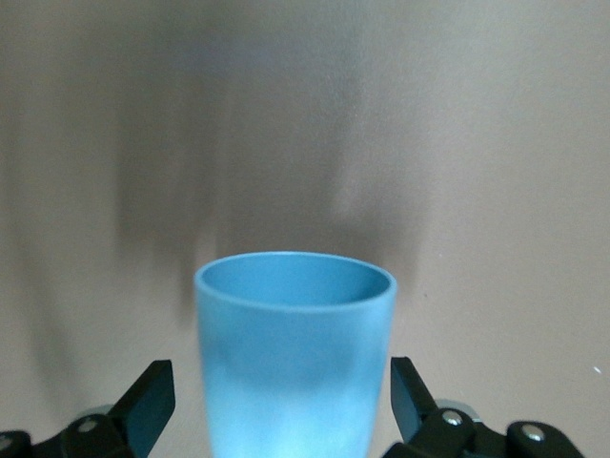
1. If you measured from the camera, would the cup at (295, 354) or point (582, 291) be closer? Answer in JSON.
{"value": "cup at (295, 354)"}
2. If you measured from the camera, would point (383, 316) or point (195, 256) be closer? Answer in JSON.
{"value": "point (383, 316)"}
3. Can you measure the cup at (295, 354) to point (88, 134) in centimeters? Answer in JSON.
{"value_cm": 13.5}
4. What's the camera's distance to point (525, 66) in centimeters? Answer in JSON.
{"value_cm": 16.7}
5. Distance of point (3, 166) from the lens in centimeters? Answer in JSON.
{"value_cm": 16.5}
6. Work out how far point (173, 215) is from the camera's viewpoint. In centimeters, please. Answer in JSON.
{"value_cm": 17.0}
